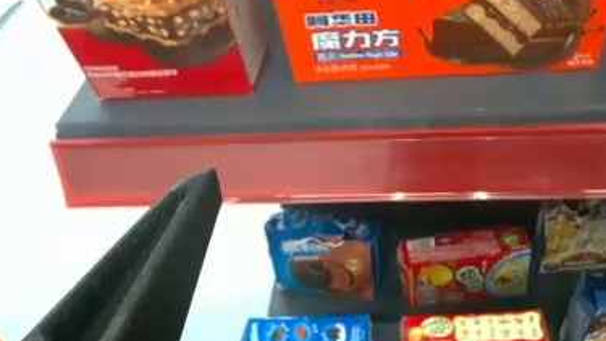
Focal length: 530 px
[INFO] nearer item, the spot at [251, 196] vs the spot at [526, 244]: the spot at [251, 196]
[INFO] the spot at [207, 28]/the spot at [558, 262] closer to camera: the spot at [207, 28]
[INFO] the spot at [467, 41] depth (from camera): 10.6 in
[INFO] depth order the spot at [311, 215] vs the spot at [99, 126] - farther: the spot at [311, 215]
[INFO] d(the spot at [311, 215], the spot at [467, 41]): 14.5 in
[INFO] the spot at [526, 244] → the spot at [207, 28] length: 16.3 in
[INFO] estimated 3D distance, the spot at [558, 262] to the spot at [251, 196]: 17.6 in
